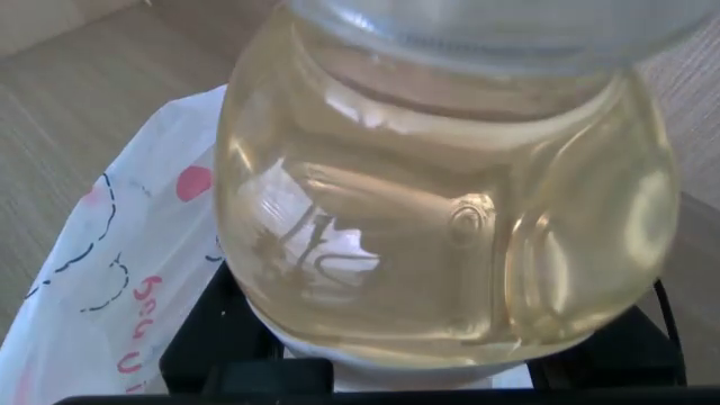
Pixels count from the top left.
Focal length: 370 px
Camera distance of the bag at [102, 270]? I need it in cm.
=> 18.2 cm.
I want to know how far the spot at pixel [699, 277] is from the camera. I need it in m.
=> 0.282 m.
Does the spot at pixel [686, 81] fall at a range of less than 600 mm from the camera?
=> Yep.
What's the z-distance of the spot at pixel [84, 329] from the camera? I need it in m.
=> 0.171 m.
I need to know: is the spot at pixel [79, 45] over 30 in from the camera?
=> Nope.
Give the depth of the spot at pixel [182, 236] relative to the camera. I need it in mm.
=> 212 mm.
